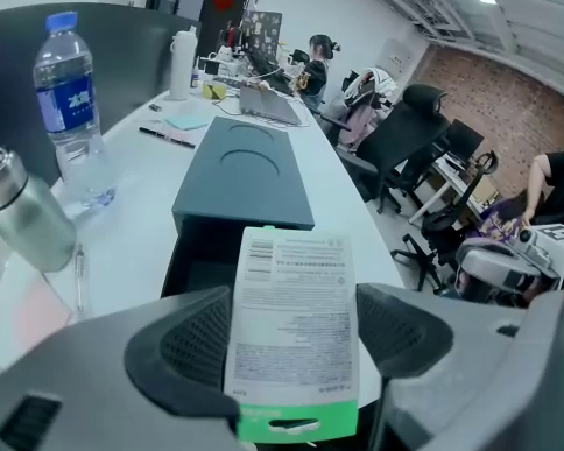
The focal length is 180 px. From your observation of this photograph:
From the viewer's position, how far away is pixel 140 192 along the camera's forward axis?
0.225 metres

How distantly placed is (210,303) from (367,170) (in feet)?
2.696

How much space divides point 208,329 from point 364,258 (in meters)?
0.274

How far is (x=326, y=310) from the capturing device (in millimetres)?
87

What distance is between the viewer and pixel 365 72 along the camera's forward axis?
1009 millimetres

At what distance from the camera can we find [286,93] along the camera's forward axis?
83.9 centimetres

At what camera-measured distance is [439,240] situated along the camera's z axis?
1.062 meters

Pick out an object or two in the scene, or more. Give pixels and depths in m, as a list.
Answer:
- dark teal box (244,173): 0.212 m

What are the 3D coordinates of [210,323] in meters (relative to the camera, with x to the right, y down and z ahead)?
(-0.032, 0.044, 0.072)

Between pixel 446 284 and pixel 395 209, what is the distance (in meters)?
1.073

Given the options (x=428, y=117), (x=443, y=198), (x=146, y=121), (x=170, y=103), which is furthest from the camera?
(x=443, y=198)

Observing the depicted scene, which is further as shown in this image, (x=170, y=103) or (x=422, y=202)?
(x=422, y=202)

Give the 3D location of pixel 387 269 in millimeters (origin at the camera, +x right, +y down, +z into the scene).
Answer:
(185, 83, 280)

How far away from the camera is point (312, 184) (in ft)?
1.194

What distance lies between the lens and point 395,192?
2.228 m

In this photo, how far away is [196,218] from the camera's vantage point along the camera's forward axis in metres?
0.162

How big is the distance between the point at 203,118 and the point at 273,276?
476 mm

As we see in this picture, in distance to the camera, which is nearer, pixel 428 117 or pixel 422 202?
pixel 428 117
